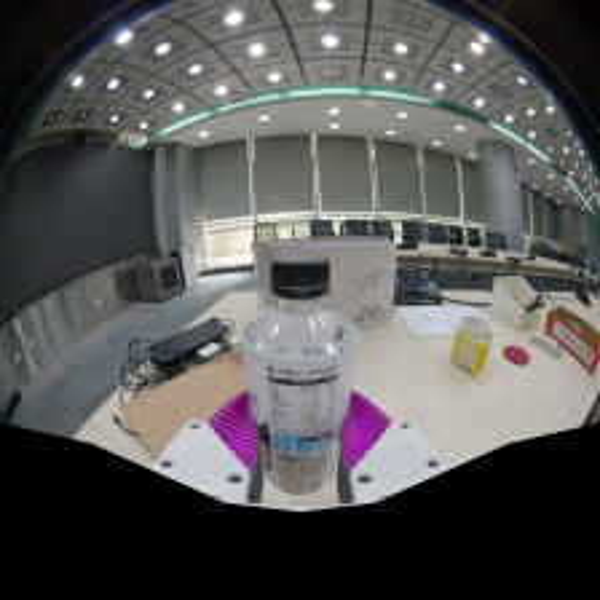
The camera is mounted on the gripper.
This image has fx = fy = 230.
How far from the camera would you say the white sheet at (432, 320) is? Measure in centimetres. 58.5
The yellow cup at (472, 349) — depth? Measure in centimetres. 34.3
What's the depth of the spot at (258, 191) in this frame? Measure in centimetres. 472.3
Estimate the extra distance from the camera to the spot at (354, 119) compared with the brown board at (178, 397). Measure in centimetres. 296.9
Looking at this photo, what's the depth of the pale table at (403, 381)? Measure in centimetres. 37.1
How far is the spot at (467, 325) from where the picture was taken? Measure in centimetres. 39.6
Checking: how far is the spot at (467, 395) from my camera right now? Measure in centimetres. 30.0
